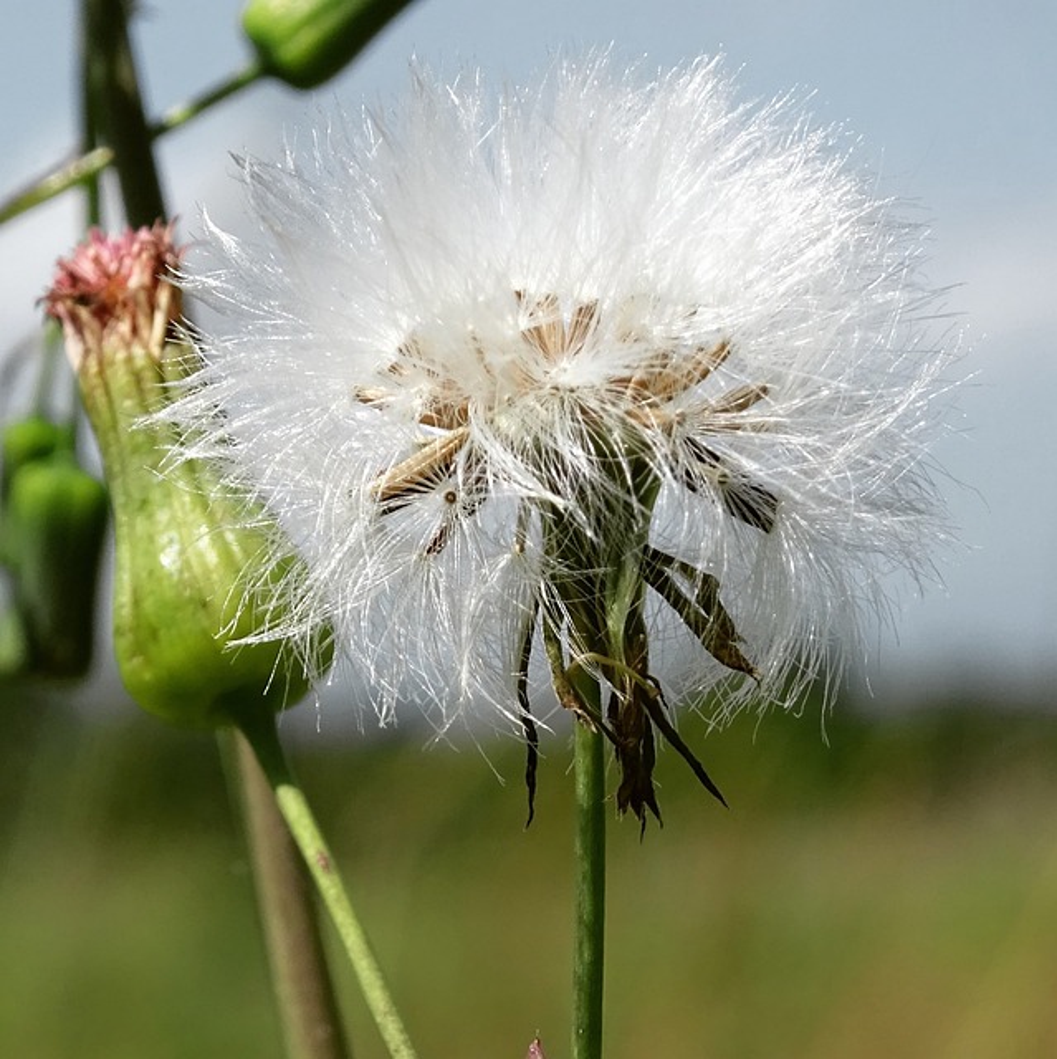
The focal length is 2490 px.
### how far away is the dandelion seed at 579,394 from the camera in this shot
6.2 cm

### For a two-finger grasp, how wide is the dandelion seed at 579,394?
1.9 cm

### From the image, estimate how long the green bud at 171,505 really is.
1.3 cm

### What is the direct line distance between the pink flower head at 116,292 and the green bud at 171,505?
0.7 cm

